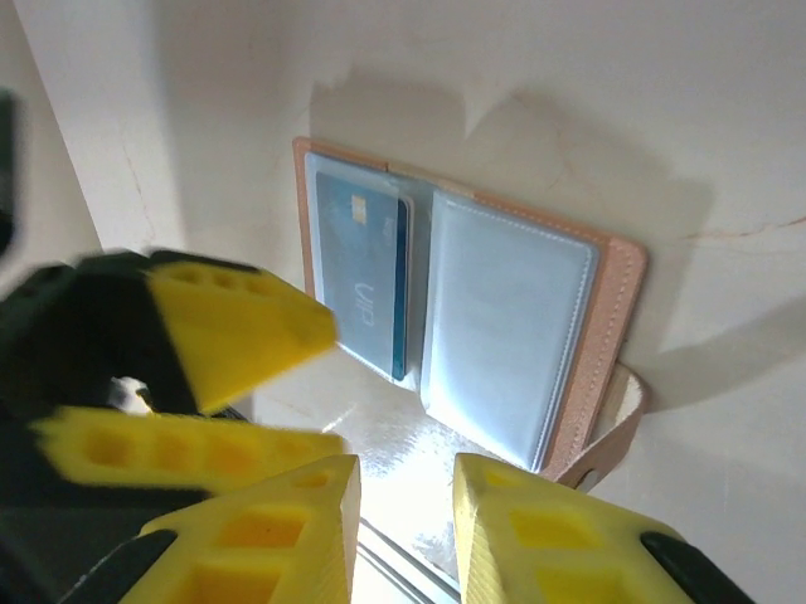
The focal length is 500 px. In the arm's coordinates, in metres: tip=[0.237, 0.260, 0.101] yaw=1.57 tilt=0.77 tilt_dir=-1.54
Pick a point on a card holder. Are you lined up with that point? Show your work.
Card holder: at (522, 295)
Going straight down, the gripper lands at: (600, 323)
Gap right in the picture ≈ -0.027 m
Gap up in the picture ≈ 0.000 m
Picture right, in the arm's axes = (cos(yaw), sin(yaw)) = (cos(1.57), sin(1.57)) = (0.001, 1.000)
Picture up, in the arm's axes = (-sin(yaw), cos(yaw)) = (-1.000, 0.001)
Move = gap right * picture right + gap up * picture up = -0.027 * (0.001, 1.000) + 0.000 * (-1.000, 0.001) = (0.000, -0.027) m
Target = tip + move = (0.237, 0.260) + (0.000, -0.027) = (0.237, 0.233) m
Distance to move = sqrt(0.000^2 + (-0.027)^2) = 0.027 m
Lined up (within 0.02 m)? 0.027 >= 0.02, so no
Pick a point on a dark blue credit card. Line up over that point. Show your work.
Dark blue credit card: at (362, 220)
Going straight down, the gripper lands at: (600, 323)
Gap right in the picture ≈ -0.106 m
Gap up in the picture ≈ 0.007 m
Picture right, in the arm's axes = (cos(yaw), sin(yaw)) = (cos(1.57), sin(1.57)) = (0.001, 1.000)
Picture up, in the arm's axes = (-sin(yaw), cos(yaw)) = (-1.000, 0.001)
Move = gap right * picture right + gap up * picture up = -0.106 * (0.001, 1.000) + 0.007 * (-1.000, 0.001) = (-0.007, -0.106) m
Target = tip + move = (0.237, 0.260) + (-0.007, -0.106) = (0.230, 0.154) m
Distance to move = sqrt((-0.007)^2 + (-0.106)^2) = 0.106 m
Lined up before the move (within 0.02 m)? 0.106 >= 0.02, so no
